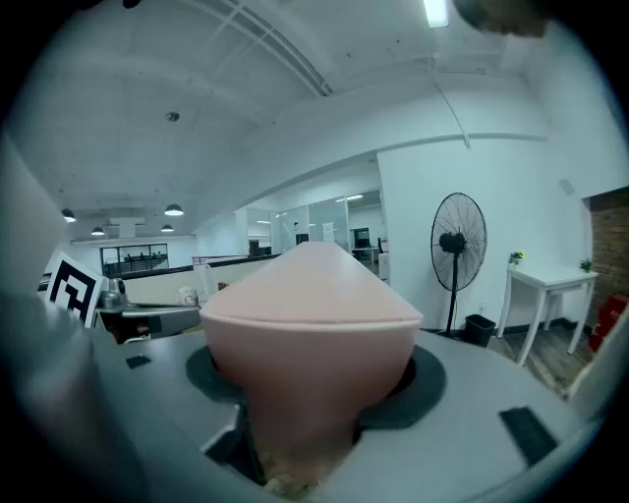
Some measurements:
[INFO] closest between the surface at (382,259) and the surface at (222,279): surface at (222,279)
[INFO] Distance (the surface at (397,154), the surface at (382,259)) (feet): 5.6
[INFO] viewer distance to the surface at (336,230) (feet): 12.7
[INFO] distance from camera to the surface at (253,208) (feet): 13.8
[INFO] distance the surface at (222,279) to the surface at (422,217) (feet): 6.4
[INFO] closest to lens, the surface at (312,191) or the surface at (397,154): surface at (397,154)
